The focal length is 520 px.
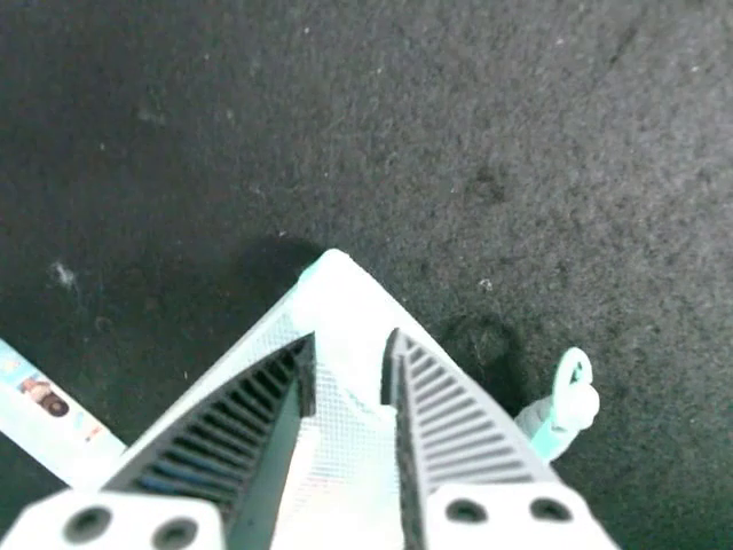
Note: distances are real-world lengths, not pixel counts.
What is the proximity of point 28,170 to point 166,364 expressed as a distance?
77 millimetres

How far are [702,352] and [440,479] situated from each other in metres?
0.14

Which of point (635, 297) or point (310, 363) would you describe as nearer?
point (310, 363)

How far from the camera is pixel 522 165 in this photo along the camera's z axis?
0.533 feet

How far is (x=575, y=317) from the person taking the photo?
175 mm

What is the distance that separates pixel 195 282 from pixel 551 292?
0.390 feet

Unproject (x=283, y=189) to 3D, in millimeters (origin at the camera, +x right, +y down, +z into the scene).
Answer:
(-23, -25, 165)

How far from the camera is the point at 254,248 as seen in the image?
0.17m

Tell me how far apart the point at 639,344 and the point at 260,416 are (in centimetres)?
13.7

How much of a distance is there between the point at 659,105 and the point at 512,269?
6.4 centimetres

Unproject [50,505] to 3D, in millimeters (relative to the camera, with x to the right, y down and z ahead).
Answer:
(-43, 33, 73)

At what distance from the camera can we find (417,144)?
0.16 meters

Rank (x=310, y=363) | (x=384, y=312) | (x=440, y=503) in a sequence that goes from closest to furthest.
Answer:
1. (x=440, y=503)
2. (x=310, y=363)
3. (x=384, y=312)

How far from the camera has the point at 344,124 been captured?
160 millimetres

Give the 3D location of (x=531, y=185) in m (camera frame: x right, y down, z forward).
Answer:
(0.056, -0.026, 0.164)

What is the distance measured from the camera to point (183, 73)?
6.12 inches

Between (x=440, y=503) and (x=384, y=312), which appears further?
(x=384, y=312)

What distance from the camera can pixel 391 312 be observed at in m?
0.17

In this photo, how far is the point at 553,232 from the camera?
168mm

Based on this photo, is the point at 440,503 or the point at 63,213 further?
the point at 63,213

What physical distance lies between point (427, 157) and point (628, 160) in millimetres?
61

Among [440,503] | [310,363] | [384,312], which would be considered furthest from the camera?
[384,312]

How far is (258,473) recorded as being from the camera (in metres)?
0.09
